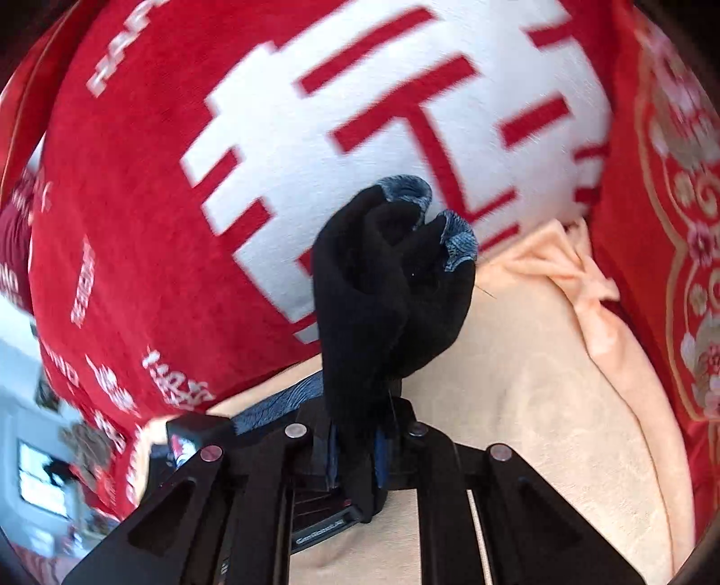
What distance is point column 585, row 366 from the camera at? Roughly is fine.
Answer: 159 millimetres from the camera.
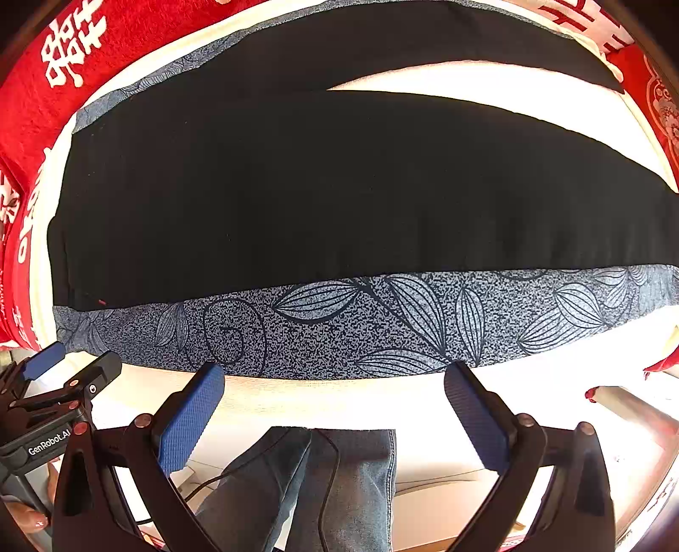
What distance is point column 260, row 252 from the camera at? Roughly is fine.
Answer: 203 millimetres from the camera.
